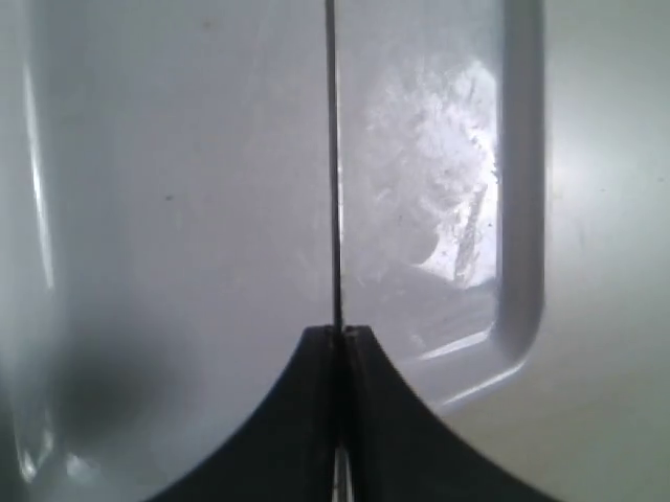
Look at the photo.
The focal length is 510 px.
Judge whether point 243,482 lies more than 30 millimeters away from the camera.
yes
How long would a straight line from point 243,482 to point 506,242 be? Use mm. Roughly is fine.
165 millimeters
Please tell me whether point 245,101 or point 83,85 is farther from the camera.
point 245,101
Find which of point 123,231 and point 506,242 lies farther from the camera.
point 506,242
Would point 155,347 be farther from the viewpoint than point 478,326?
no
